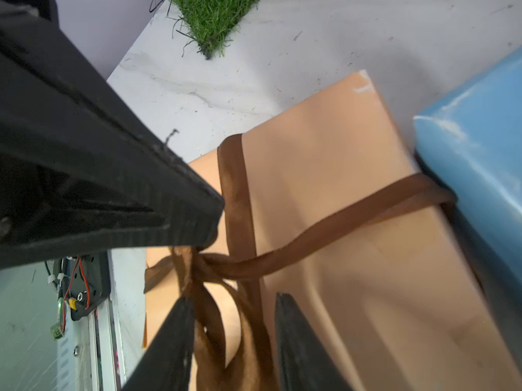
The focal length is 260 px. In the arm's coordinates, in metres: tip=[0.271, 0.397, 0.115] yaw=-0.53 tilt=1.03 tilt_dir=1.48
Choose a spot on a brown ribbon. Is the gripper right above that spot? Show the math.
Brown ribbon: at (244, 378)
Spot straight below the gripper: (267, 306)
Gap right in the picture ≈ -0.009 m
Gap up in the picture ≈ -0.024 m
Picture right, in the arm's axes = (cos(yaw), sin(yaw)) = (cos(-0.53), sin(-0.53)) = (0.863, -0.506)
Picture up, in the arm's axes = (-sin(yaw), cos(yaw)) = (0.506, 0.863)
Move = gap right × picture right + gap up × picture up = -0.009 × (0.863, -0.506) + (-0.024) × (0.506, 0.863) = (-0.020, -0.016) m
Target = tip + move = (0.271, 0.397) + (-0.020, -0.016) = (0.251, 0.381) m
Length of the move = √((-0.020)² + (-0.016)²) = 0.026 m
Lined up (within 0.02 m)? 0.026 ≥ 0.02, so no
